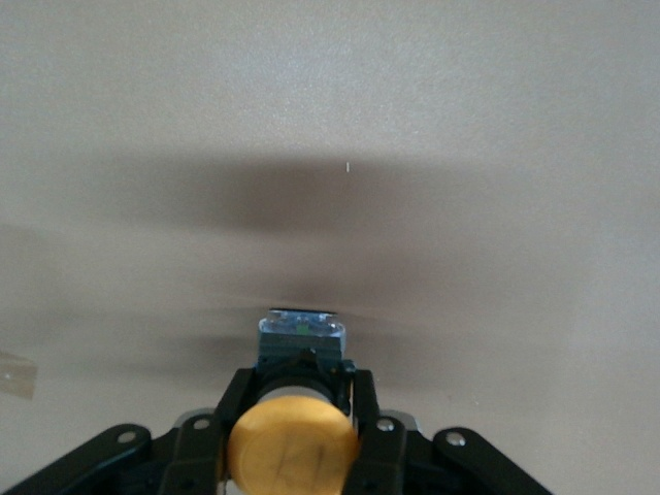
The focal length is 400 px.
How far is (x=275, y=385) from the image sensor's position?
135 millimetres

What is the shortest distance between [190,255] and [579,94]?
181 mm

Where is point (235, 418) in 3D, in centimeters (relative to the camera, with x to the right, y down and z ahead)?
(-3.0, 5.3, 12.4)

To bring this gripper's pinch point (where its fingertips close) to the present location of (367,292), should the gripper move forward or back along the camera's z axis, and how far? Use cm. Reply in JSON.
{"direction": "forward", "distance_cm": 2.1}

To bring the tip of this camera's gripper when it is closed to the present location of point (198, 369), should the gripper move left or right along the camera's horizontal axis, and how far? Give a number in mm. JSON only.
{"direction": "left", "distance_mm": 54}

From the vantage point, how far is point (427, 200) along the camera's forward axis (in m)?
0.17

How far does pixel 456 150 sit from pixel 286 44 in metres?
0.08

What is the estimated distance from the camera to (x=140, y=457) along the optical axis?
0.346ft

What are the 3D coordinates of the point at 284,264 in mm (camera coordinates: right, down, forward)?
(-22, 7, 181)

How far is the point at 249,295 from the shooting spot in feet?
0.60

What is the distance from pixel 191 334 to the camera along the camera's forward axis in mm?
189

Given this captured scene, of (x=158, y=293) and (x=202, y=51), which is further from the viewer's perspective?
(x=158, y=293)

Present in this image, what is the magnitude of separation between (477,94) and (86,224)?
17.8cm

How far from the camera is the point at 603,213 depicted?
177mm

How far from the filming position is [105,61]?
0.16 m

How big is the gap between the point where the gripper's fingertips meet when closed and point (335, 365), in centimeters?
1.9

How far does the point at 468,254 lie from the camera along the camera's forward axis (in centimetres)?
18.1

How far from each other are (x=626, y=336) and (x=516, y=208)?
0.286 feet

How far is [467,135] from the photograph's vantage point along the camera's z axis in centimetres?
16.8

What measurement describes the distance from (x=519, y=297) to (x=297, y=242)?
10.6cm

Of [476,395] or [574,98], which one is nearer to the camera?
[574,98]

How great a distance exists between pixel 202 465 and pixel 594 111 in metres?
0.19

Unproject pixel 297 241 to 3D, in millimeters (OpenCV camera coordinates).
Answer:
(-16, -3, 179)

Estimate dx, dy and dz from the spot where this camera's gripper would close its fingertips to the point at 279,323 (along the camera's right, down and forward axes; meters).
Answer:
(-0.012, -0.028, 0.009)
